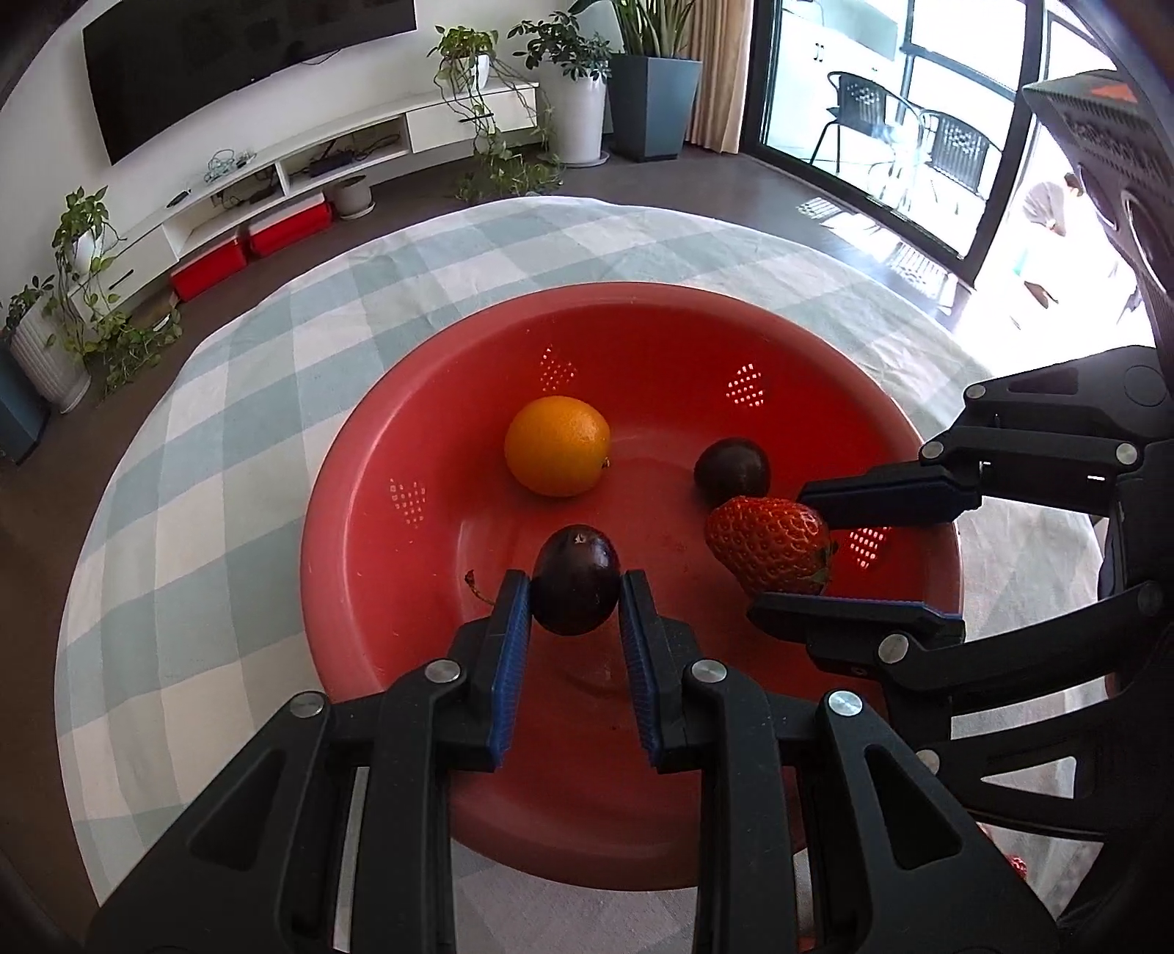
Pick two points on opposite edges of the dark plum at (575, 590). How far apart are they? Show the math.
True span ≈ 3.1 cm
Edge pixels: (575, 525), (575, 636)
Apparent span = 636 - 525 = 111 px
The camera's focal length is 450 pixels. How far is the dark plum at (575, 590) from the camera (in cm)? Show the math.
Depth = focal length * true span / apparent span = 450 * 3.1 / 111 = 12.6 cm
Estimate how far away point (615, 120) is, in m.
1.65
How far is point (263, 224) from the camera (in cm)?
126.7
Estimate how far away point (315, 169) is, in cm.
125.9
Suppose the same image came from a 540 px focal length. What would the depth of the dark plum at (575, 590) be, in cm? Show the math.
Depth = focal length * true span / apparent span = 540 * 3.1 / 111 = 15.1 cm
